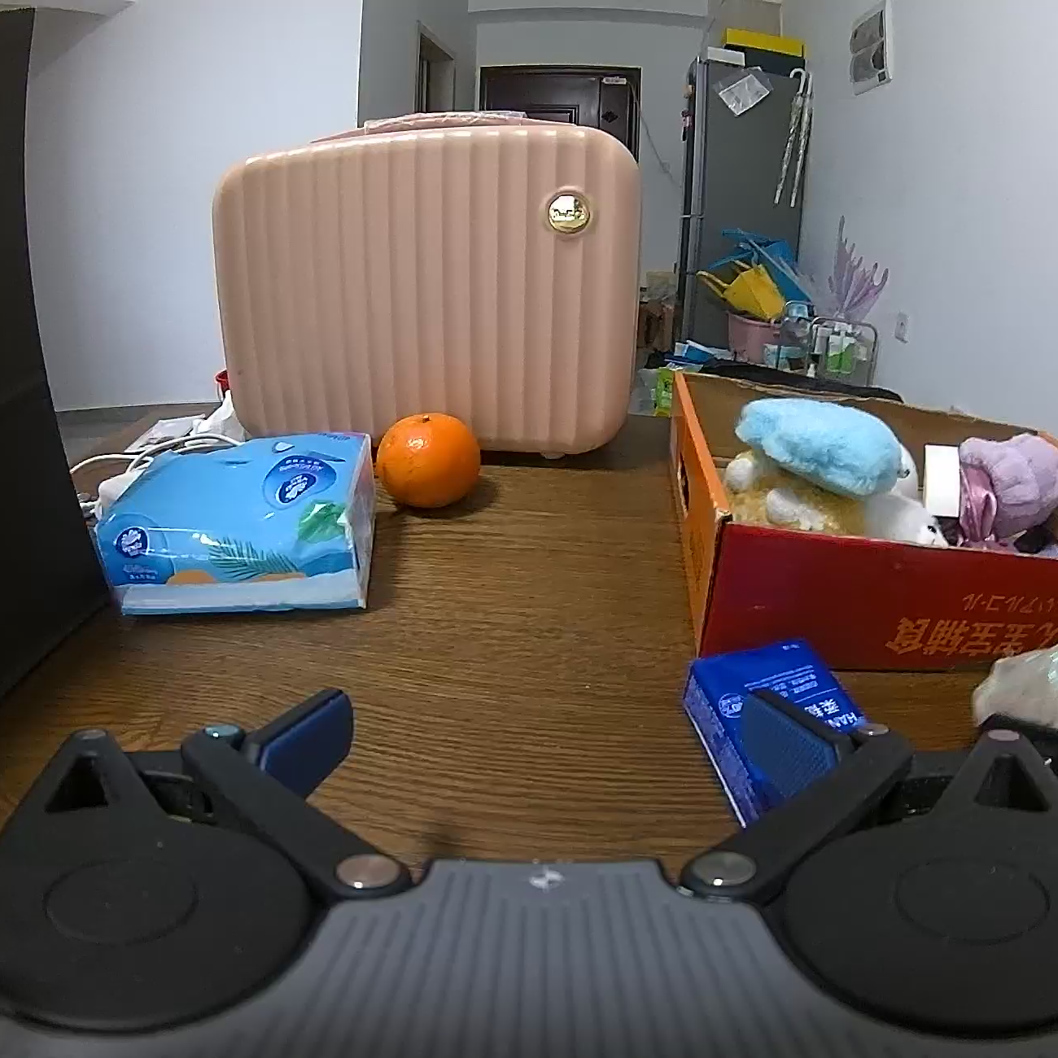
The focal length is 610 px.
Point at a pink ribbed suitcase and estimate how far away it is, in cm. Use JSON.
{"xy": [422, 262], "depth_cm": 35.6}
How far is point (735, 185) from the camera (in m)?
2.408
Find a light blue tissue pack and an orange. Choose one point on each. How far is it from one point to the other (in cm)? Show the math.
Light blue tissue pack: pixel (268, 523), depth ≈ 25.5 cm
Orange: pixel (427, 461), depth ≈ 34.6 cm
Gap across the image ≈ 6.8 cm
Depth gap = 34.6 − 25.5 = 9.1 cm
Distance = √(gap across the image² + depth gap²) = √(6.8² + 9.1²) = 11.4 cm
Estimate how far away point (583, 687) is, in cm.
24.4
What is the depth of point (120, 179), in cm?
207.0
